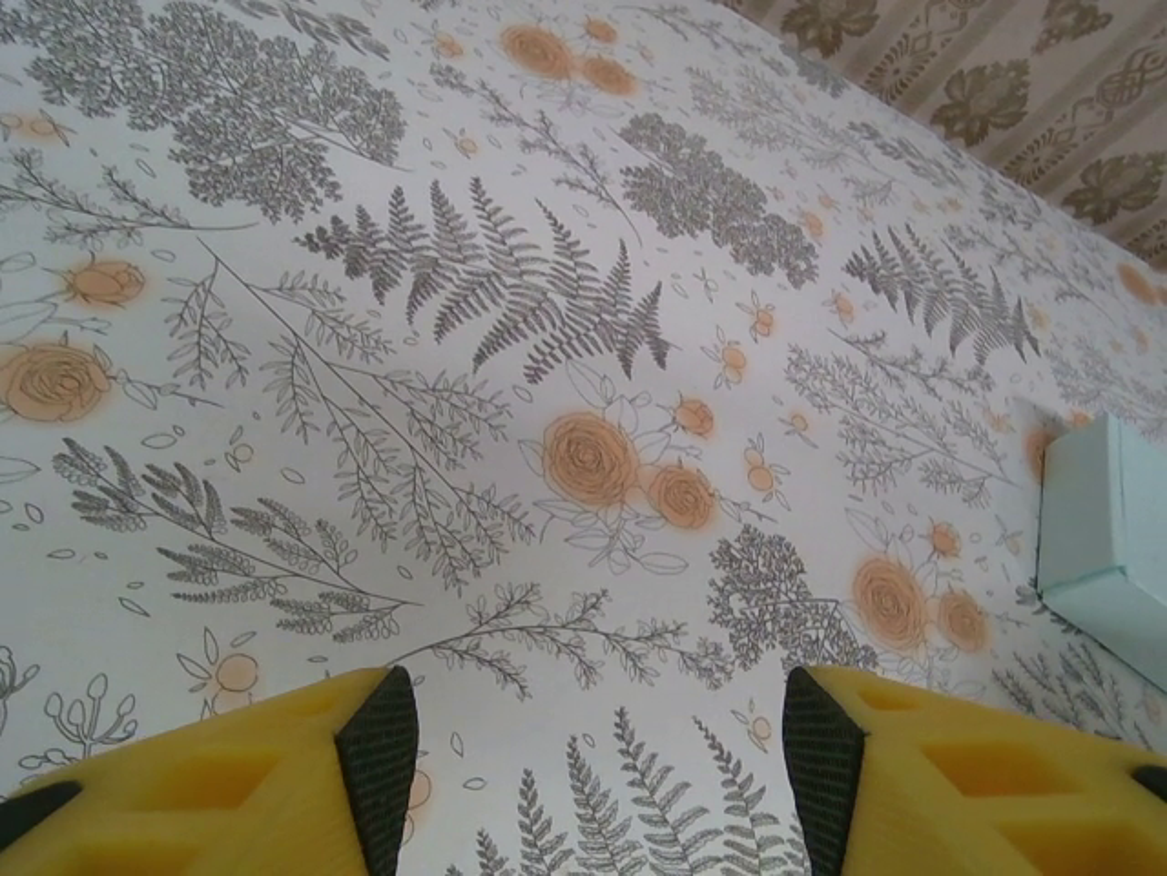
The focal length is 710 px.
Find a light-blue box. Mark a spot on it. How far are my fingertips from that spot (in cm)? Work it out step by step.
Where the fingertips would meet: pixel (603, 699), depth: about 9.4 cm
Light-blue box: pixel (1104, 491), depth: about 34.2 cm
Ahead = object depth - fingertip depth = 34.2 - 9.4 = 24.8 cm
Right of the fingertips: about 24.8 cm
Down from the fingertips: about -0.9 cm
Straight-line distance = sqrt(ahead^2 + right^2 + down^2) = sqrt(24.8^2 + 24.8^2 + (-0.9)^2) = 35.1 cm
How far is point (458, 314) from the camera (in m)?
0.28
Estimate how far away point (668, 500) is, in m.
0.28
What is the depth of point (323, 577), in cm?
21.8
